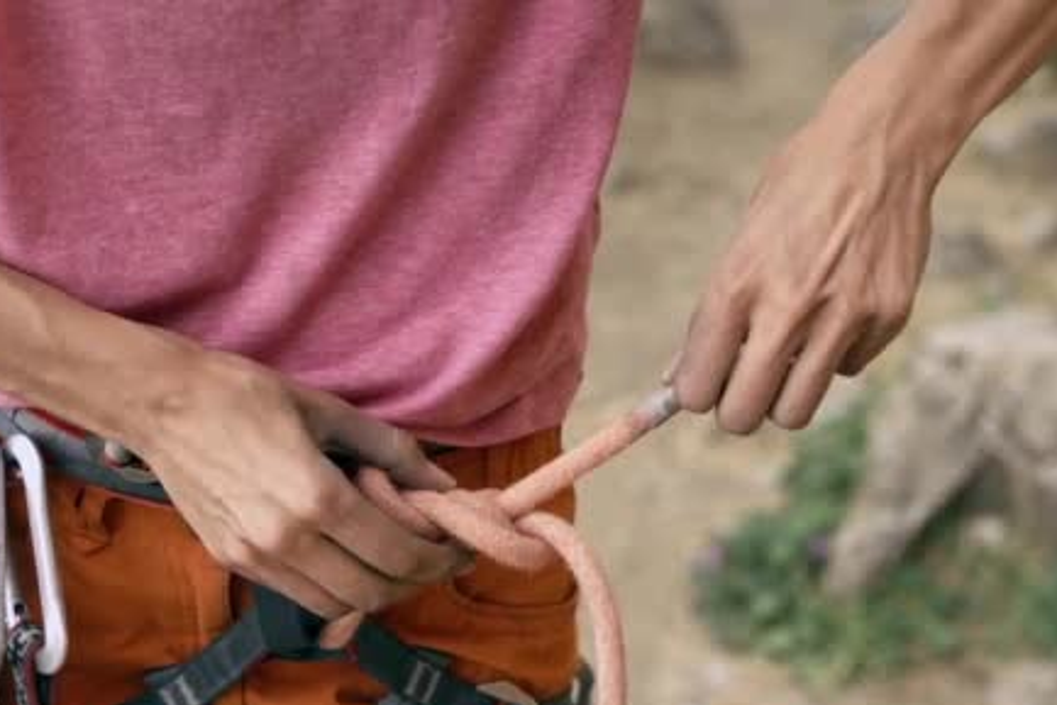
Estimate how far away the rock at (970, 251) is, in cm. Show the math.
Edges: (931, 256), (1001, 256)
Physical size ≈ 15.4 cm
Size in the image = 1001 − 931 = 70 px
Focal length ≈ 1950 px
Distance = focal length × physical size / size in the image = 1950 × 15.4 / 70 = 429.0 cm
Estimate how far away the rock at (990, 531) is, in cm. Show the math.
Edges: (964, 535), (1010, 535)
Physical size ≈ 7.2 cm
Size in the image = 1010 − 964 = 46 px
Distance = focal length × physical size / size in the image = 1950 × 7.2 / 46 = 305.2 cm
